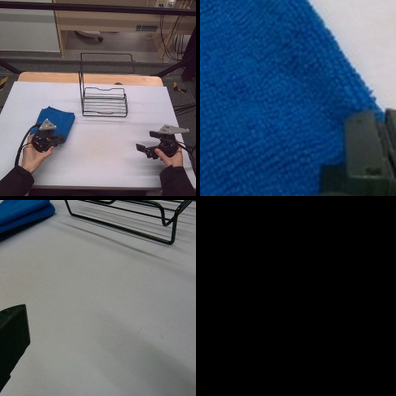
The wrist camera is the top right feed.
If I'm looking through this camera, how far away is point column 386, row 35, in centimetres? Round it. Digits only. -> 17
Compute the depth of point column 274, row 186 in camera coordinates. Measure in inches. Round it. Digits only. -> 4
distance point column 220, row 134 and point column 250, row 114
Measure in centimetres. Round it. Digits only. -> 1
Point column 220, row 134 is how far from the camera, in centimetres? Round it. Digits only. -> 11
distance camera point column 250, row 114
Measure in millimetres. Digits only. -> 118
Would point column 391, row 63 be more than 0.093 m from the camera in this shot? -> yes
